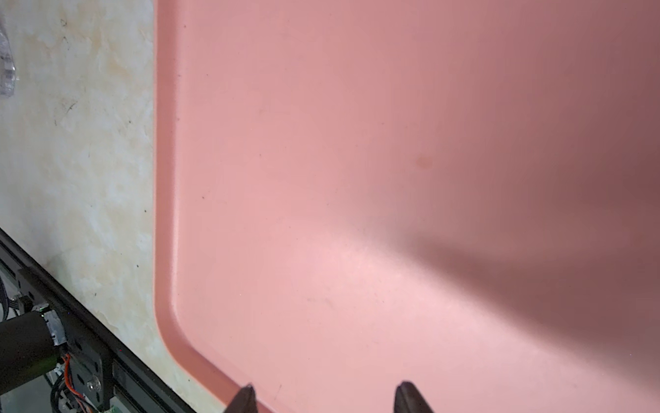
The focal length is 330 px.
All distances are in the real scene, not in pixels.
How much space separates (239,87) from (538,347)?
16.5cm

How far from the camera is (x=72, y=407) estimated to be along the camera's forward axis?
1.145ft

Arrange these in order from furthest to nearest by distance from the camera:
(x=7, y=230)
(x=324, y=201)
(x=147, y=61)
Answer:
1. (x=7, y=230)
2. (x=147, y=61)
3. (x=324, y=201)

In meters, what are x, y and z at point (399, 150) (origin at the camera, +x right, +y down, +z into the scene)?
(0.027, -0.021, 0.130)

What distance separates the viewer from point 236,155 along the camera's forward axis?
0.176 m

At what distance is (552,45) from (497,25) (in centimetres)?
1.7

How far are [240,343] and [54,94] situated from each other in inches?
10.36

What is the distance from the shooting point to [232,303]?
0.199 meters

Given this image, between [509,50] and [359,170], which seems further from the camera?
[359,170]

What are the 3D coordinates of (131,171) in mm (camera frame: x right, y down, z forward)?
(-146, -24, 240)

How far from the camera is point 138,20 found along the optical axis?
20.7cm

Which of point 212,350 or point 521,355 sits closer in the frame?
point 521,355

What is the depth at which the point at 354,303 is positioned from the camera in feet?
0.503

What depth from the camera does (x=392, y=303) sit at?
0.143 metres

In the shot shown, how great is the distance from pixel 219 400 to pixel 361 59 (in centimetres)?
19.9

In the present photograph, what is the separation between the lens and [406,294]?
0.456ft

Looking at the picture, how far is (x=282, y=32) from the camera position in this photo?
14.9cm

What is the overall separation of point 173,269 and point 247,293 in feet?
0.226

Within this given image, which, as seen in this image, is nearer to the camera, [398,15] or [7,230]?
[398,15]

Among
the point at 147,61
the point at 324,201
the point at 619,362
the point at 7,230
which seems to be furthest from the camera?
the point at 7,230

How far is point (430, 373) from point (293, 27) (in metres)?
0.151

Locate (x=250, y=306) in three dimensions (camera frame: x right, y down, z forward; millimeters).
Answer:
(-46, 54, 190)

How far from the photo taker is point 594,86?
0.098m
